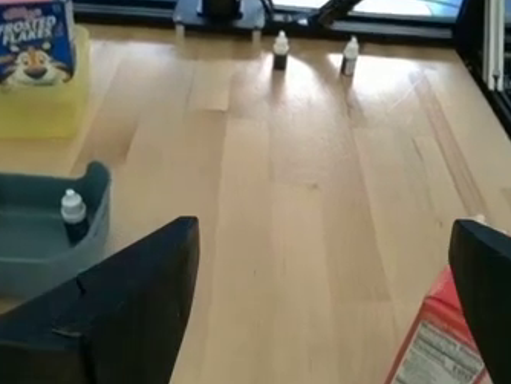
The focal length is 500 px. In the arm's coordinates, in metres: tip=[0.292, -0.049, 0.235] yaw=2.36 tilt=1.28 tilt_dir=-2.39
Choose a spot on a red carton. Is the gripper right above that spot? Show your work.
Red carton: pixel (436, 370)
Where the gripper would land: below the picture
Offset right in the picture ≈ 0.097 m
Offset up in the picture ≈ 0.070 m
Picture right, in the arm's axes = (cos(yaw), sin(yaw)) = (cos(2.36), sin(2.36)) = (-0.710, 0.704)
Picture up, in the arm's axes = (-sin(yaw), cos(yaw)) = (-0.704, -0.710)
Move = offset right · picture right + offset up · picture up = 0.097 · (-0.710, 0.704) + 0.070 · (-0.704, -0.710) = (-0.118, 0.019) m
Target = tip + move = (0.292, -0.049) + (-0.118, 0.019) = (0.174, -0.030) m
Length of the move = √((-0.118)² + 0.019²) = 0.120 m
Lined up (within 0.02 m)? 0.120 ≥ 0.02, so no
